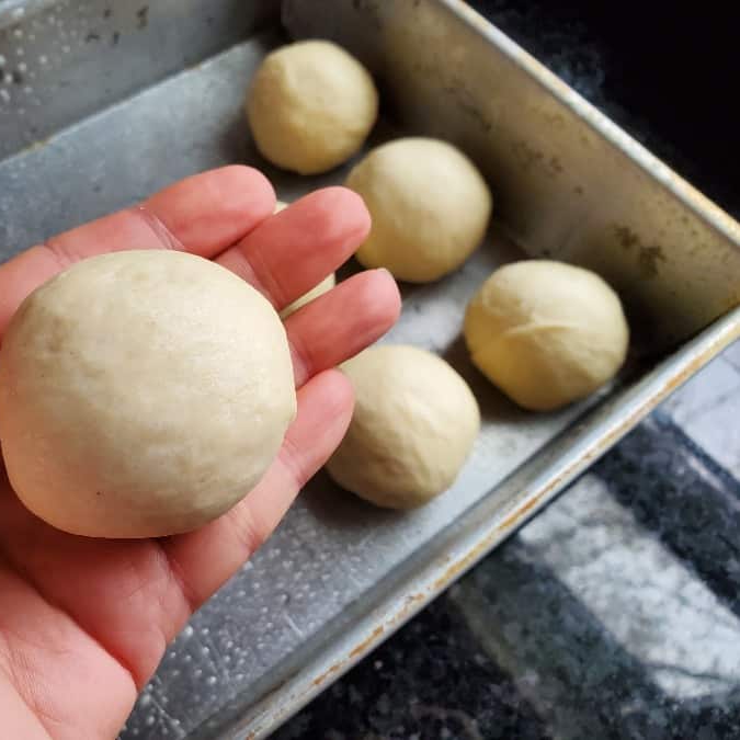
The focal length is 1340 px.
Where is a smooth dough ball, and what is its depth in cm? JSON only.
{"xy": [140, 395], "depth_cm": 23.7}
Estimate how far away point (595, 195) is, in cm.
32.9
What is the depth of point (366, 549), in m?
0.31
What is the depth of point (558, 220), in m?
0.34
